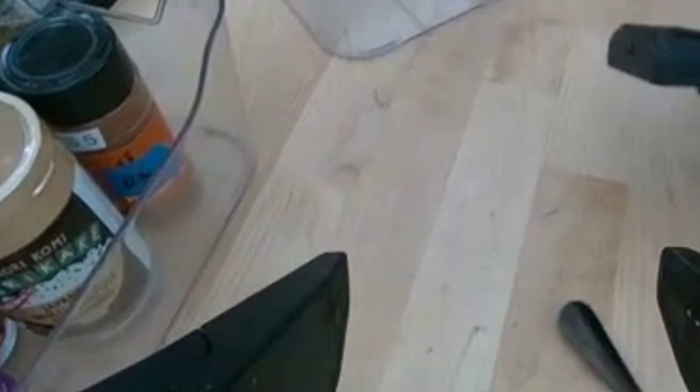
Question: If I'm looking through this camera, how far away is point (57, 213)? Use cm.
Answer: The depth is 23.0 cm.

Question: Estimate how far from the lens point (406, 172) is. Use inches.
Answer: Approximately 13.1 in.

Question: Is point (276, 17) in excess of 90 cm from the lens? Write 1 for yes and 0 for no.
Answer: 0

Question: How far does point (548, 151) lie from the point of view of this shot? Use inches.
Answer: 12.8 in from the camera.

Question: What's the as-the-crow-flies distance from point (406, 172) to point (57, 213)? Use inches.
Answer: Close to 6.6 in.

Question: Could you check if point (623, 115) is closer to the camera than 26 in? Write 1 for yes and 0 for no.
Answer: 1

